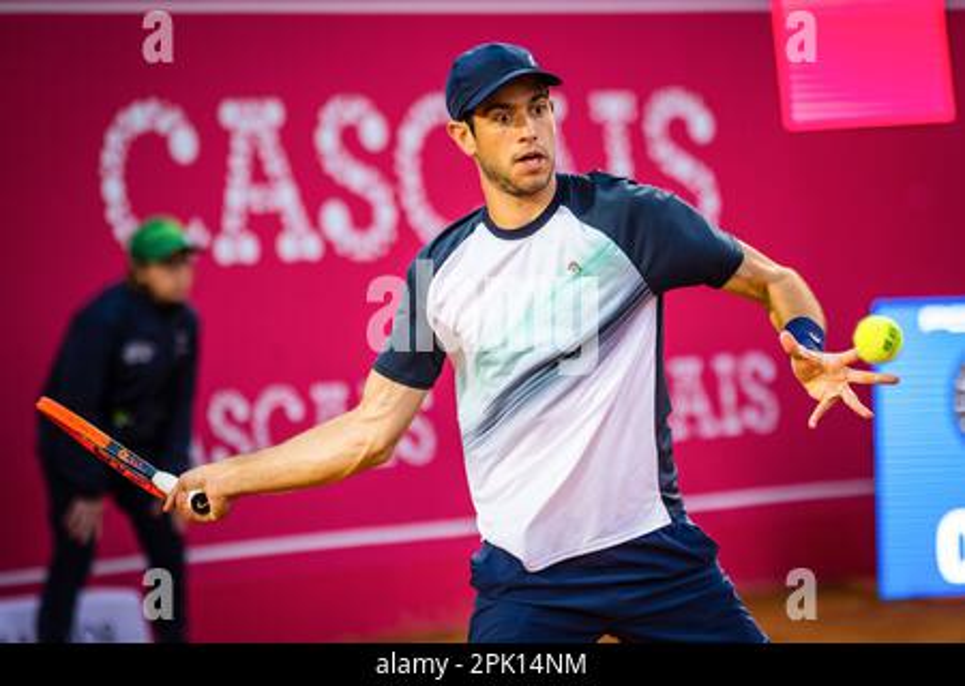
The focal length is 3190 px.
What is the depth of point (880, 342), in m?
6.480
